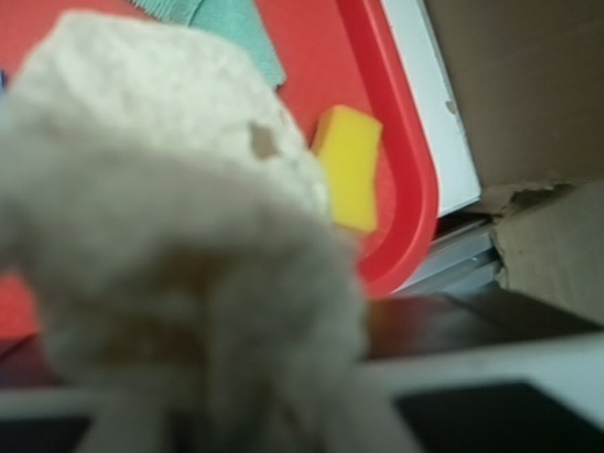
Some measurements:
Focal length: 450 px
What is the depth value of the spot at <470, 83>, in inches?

Looks like 11.0 in.

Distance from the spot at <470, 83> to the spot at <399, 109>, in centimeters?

Close to 5.9 cm.

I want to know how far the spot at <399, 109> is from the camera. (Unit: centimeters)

The camera is 25.4 cm from the spot at <399, 109>.

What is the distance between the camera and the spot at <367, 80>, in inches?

Roughly 10.1 in from the viewpoint.

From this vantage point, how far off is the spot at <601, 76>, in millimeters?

About 215 mm from the camera.

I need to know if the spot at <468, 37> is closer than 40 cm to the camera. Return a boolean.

True

